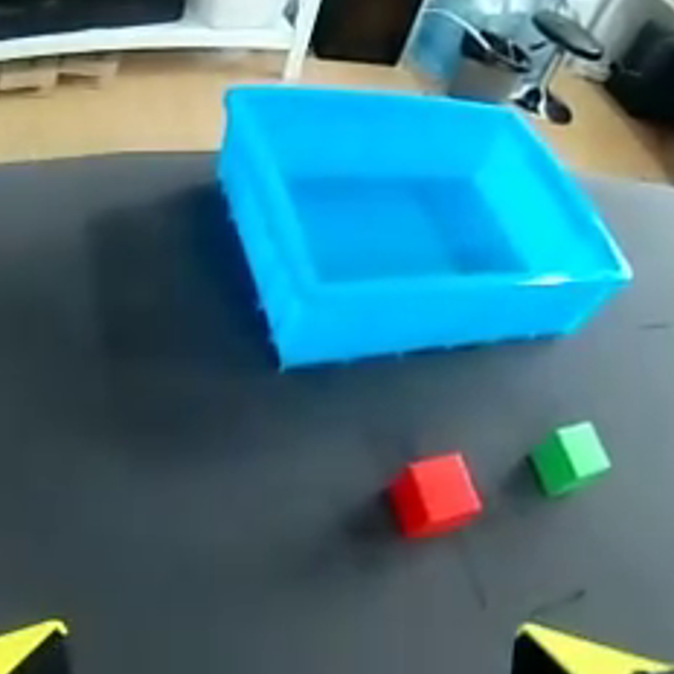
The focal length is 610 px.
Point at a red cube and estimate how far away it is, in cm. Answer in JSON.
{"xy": [431, 498], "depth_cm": 27.6}
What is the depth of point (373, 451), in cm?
31.4
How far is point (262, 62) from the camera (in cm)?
175.3
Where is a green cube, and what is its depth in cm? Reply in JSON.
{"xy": [567, 457], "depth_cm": 30.9}
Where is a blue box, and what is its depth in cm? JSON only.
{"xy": [408, 222], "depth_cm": 40.4}
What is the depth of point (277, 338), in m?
0.32
